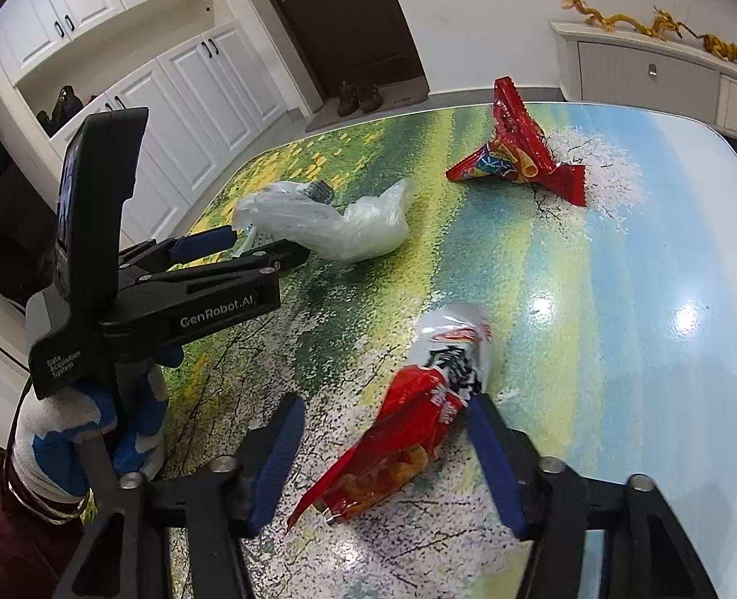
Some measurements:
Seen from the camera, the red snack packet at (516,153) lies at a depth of 15.8 cm.
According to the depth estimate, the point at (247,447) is 7.9 cm from the camera.
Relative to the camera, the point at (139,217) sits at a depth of 127.6 cm.
